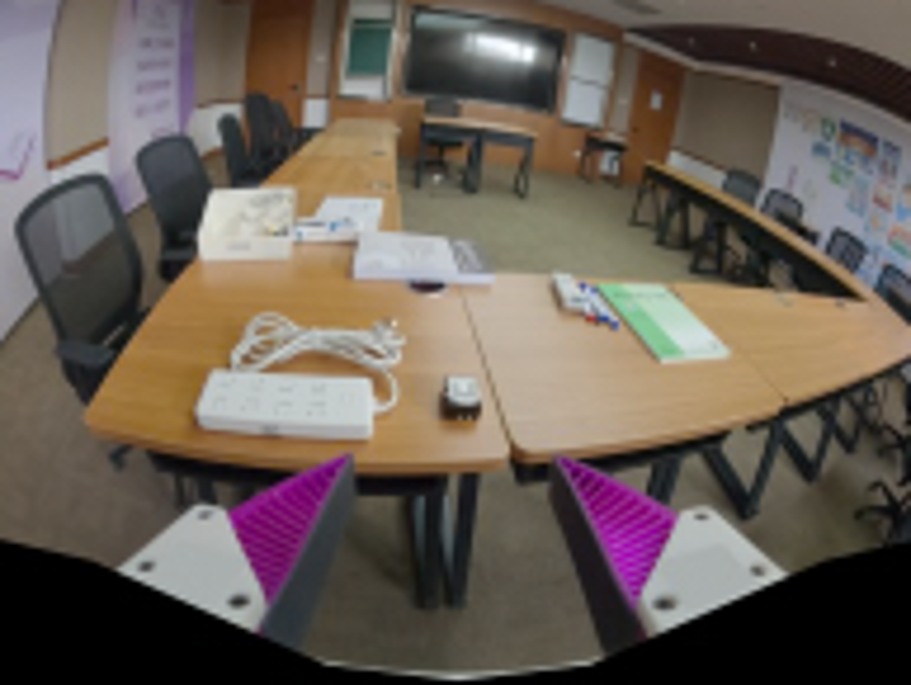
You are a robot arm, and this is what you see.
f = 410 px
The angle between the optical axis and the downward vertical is 55°.
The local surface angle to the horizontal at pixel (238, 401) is 0°.
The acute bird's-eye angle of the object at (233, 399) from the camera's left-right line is 8°.
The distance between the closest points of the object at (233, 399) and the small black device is 90 millimetres.
